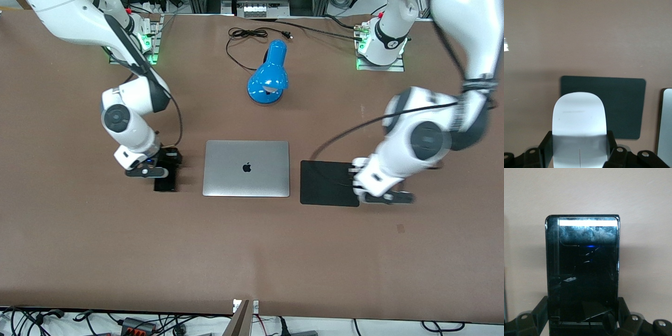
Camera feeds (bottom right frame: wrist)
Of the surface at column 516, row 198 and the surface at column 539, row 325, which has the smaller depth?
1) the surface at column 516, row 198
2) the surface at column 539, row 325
2)
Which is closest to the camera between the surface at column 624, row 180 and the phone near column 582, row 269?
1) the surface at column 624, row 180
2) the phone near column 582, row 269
2)
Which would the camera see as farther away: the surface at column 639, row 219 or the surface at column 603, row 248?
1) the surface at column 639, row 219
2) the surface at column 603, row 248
1)
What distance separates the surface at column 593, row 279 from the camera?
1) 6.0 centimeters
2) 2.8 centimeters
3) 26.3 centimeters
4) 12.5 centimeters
4)
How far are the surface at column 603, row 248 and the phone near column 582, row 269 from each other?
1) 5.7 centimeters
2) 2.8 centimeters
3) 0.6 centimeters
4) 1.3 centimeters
2)
